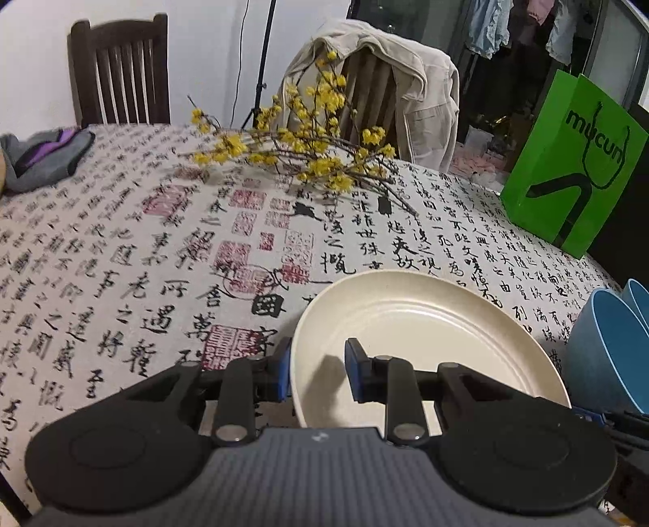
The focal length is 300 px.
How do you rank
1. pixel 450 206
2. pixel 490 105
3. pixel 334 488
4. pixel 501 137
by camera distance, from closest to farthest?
pixel 334 488 → pixel 450 206 → pixel 490 105 → pixel 501 137

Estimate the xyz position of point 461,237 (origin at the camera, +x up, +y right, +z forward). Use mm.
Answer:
(39, 169, 339)

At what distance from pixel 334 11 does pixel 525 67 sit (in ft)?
8.414

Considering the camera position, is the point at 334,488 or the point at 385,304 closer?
the point at 334,488

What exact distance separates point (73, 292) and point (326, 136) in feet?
1.043

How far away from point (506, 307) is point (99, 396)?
0.351 meters

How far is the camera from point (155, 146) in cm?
36.5

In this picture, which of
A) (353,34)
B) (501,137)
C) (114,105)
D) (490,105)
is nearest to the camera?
(114,105)

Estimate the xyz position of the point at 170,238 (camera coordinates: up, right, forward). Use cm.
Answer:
(2.8, -13.3, 24.3)

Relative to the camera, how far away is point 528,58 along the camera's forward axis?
6.837 feet

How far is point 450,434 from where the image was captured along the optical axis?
5.5 cm

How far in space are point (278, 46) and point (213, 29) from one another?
1.115 feet

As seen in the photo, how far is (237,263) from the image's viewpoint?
238mm

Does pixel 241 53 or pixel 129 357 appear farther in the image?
pixel 241 53

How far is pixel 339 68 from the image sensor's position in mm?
835

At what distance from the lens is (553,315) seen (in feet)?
0.898

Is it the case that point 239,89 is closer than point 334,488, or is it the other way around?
point 334,488

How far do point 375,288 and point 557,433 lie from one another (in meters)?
0.168

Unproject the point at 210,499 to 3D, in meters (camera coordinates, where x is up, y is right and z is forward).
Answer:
(-0.039, -0.019, 0.038)

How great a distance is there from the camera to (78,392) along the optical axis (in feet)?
0.431

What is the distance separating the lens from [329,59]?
0.250 m

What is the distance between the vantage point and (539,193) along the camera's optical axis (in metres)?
0.368

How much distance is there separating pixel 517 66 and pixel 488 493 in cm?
377.7
